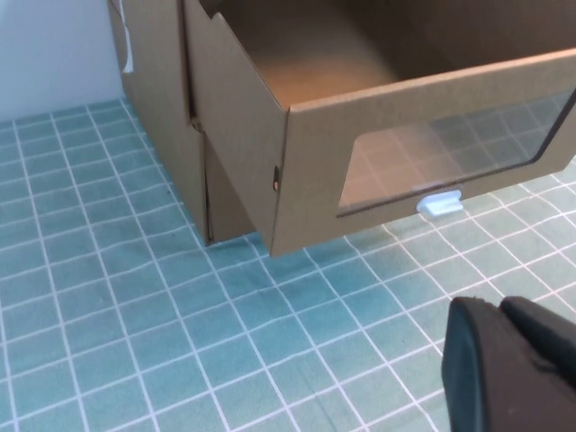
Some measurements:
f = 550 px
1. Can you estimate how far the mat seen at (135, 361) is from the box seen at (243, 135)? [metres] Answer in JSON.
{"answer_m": 0.214}
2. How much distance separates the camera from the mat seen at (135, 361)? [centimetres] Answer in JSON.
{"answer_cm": 44.5}
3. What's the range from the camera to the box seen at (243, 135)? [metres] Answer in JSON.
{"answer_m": 0.354}
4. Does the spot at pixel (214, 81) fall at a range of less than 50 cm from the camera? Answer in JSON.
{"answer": true}
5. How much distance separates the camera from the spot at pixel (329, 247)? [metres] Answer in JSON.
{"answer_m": 0.543}
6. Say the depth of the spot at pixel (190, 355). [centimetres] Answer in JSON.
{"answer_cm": 44.8}
